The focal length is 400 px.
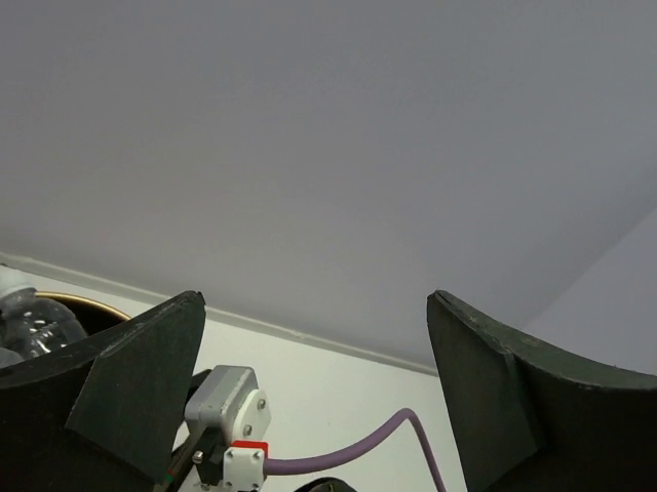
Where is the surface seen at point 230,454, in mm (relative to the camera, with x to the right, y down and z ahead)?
(-48, 96, 188)

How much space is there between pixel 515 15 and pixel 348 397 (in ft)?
2.39

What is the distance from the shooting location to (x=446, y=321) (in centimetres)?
12.5

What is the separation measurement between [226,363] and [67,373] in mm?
700

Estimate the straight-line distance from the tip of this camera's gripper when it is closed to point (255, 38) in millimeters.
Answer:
509

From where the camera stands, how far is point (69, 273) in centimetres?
70.5

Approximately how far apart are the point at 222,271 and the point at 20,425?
0.74 metres

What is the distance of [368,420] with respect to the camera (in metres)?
0.81

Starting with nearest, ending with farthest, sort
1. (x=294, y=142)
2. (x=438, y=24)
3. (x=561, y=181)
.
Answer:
(x=438, y=24)
(x=294, y=142)
(x=561, y=181)

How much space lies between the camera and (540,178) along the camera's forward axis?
0.75 m

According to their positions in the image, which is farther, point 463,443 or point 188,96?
point 188,96

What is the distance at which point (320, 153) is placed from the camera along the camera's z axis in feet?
2.17

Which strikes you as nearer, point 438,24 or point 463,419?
point 463,419

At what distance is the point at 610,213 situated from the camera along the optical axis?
0.83m

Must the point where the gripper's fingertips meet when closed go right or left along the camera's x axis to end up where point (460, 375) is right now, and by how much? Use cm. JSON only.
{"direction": "right", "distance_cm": 4.2}

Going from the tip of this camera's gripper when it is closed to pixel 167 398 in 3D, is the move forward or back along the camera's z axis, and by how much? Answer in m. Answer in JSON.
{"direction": "back", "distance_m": 0.033}

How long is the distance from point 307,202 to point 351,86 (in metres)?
0.21

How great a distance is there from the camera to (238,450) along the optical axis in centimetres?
18.9

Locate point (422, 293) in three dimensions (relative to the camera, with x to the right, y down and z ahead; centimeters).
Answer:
(20.4, 9.4, 90.2)

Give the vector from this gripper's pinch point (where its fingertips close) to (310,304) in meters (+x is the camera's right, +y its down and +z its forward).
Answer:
(-0.039, 0.099, 0.719)

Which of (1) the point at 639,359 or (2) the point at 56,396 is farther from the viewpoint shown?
(1) the point at 639,359

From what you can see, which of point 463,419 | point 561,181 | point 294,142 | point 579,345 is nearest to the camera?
point 463,419

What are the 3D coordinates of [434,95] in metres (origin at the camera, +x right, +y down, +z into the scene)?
(0.162, -0.244, 0.626)

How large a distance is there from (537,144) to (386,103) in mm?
293

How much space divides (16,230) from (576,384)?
0.83 m

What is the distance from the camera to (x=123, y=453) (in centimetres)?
9.2

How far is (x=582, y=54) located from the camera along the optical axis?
24.39 inches
